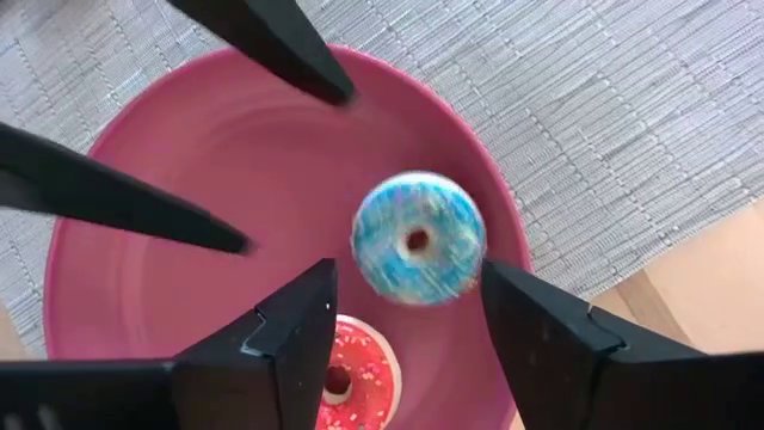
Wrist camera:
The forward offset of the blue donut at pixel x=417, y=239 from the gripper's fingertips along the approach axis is 30 mm.
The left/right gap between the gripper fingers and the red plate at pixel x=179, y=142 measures 100 mm to the left.
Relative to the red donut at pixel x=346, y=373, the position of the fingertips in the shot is higher.
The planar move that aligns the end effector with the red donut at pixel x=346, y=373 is 23 mm to the left and 45 mm down.
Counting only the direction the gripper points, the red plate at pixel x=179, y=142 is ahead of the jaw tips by 76 mm.
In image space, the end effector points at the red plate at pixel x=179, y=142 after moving up.
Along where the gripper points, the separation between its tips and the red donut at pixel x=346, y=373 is 13 mm.
